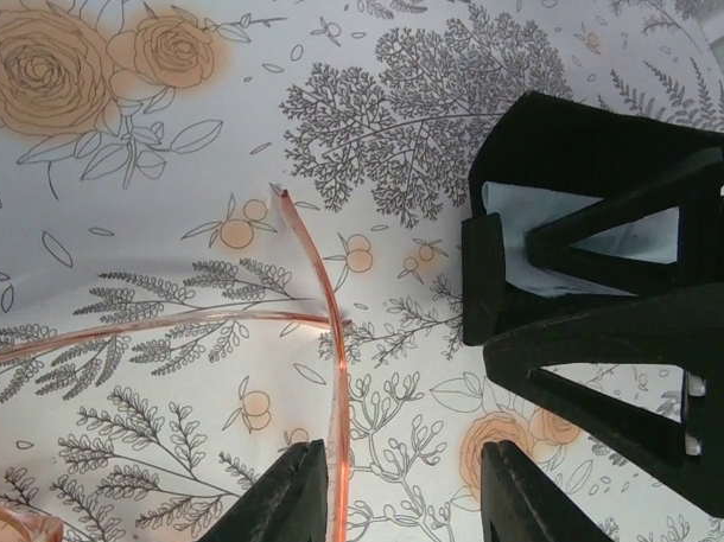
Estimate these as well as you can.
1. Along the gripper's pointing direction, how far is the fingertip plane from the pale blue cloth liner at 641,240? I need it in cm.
17.0 centimeters
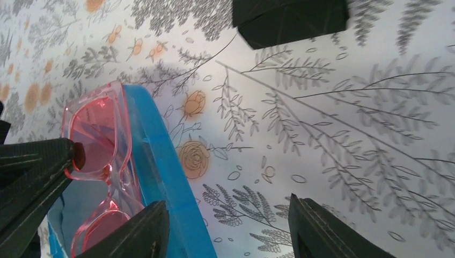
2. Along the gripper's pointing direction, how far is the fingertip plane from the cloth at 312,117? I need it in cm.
4.5 centimeters
